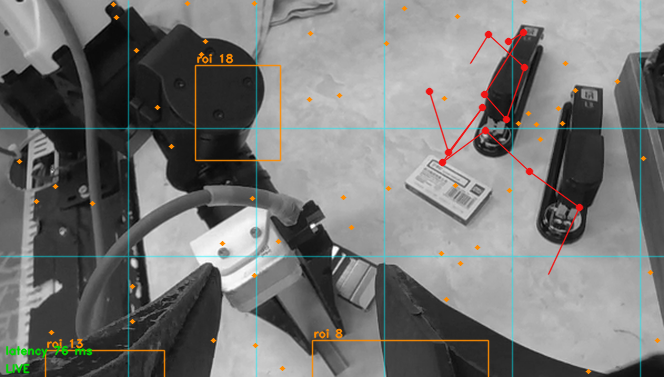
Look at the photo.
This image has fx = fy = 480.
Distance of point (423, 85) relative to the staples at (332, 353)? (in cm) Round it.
Roughly 30 centimetres in a straight line.
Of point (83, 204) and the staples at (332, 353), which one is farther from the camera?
Point (83, 204) is further.
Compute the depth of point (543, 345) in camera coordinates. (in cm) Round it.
It's roughly 36 centimetres from the lens.
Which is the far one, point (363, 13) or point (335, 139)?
Looks like point (363, 13).
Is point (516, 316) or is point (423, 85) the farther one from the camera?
The farther one is point (423, 85).
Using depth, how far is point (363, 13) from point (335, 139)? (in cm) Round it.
That's roughly 21 centimetres.
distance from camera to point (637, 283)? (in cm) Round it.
38 centimetres from the camera.
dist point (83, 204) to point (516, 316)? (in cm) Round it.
45 centimetres
